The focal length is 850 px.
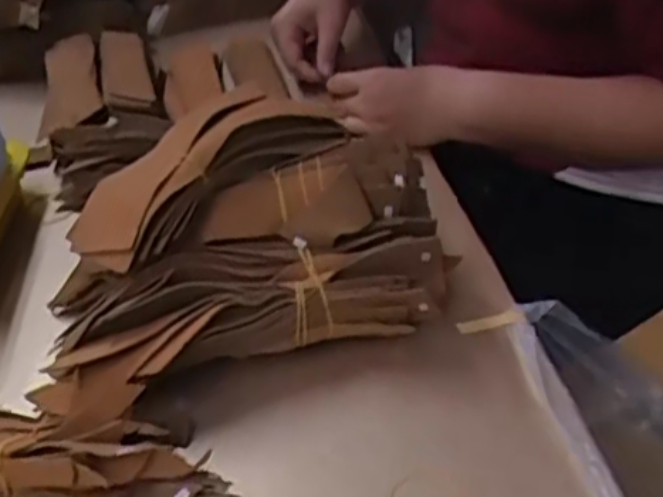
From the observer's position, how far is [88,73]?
86.0 cm

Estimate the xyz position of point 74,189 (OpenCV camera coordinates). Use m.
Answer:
(-0.193, -0.044, 0.647)

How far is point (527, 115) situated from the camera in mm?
812

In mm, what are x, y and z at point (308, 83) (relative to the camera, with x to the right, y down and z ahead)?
(-24, -172, 888)

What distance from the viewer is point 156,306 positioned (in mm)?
520

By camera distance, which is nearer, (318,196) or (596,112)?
(318,196)

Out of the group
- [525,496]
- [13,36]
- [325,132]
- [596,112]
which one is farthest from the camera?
[13,36]

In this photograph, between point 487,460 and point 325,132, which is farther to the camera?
point 325,132

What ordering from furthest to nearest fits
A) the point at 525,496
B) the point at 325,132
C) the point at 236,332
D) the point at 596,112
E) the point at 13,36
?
the point at 13,36 → the point at 596,112 → the point at 325,132 → the point at 236,332 → the point at 525,496

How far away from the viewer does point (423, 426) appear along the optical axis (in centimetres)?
49.6

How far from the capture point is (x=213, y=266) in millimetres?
548

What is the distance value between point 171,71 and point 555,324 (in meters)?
0.546

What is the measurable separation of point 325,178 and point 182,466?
0.724ft

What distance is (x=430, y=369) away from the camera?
1.727 feet

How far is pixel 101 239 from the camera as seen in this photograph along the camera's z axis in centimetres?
53.9

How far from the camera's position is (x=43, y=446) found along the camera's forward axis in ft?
1.408

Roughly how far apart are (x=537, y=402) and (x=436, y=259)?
0.109 metres

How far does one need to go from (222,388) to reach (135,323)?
0.068 m

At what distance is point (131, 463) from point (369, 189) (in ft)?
0.811

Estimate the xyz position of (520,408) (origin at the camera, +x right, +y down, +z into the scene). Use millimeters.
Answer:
(112, 95, 504)

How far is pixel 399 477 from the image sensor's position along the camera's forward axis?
1.547ft

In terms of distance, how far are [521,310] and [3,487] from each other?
0.335 metres
